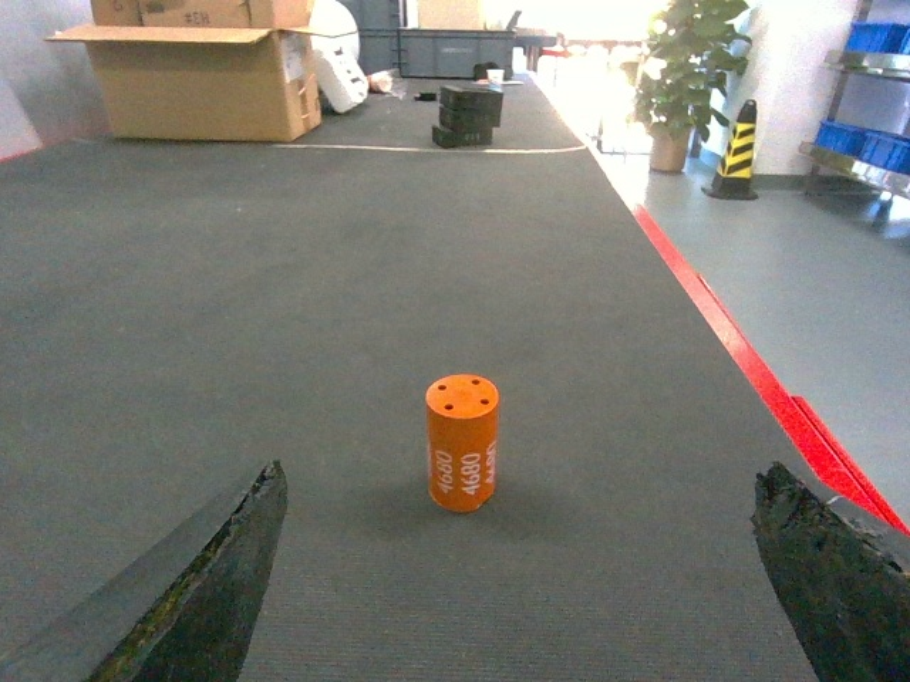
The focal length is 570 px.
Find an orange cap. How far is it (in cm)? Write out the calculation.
Location: (462, 442)
Opposite edges: (462, 374), (462, 512)
Apparent size = 512 − 374 = 138 px
Actual size ≈ 9.0 cm
Distance from the camera = focal length × actual size ÷ apparent size = 570 × 9.0 ÷ 138 = 37.2 cm
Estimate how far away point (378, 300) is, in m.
0.656
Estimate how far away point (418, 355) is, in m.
0.548
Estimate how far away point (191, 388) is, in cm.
49.4
